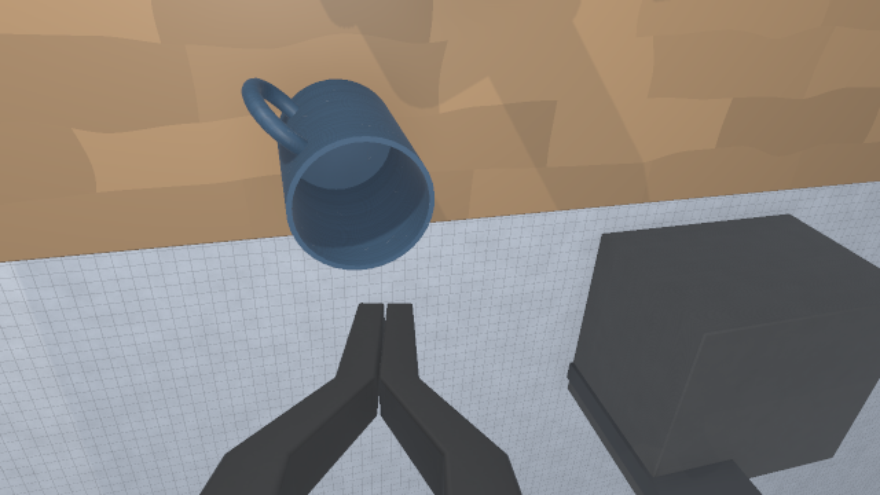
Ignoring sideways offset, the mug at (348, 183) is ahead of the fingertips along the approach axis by 273 mm.
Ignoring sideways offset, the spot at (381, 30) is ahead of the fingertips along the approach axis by 280 mm.
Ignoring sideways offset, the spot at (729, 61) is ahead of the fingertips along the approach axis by 354 mm.
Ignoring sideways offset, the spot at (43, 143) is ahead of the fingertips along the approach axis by 228 mm.
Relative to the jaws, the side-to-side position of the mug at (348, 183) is 49 mm left.
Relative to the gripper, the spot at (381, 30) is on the left.
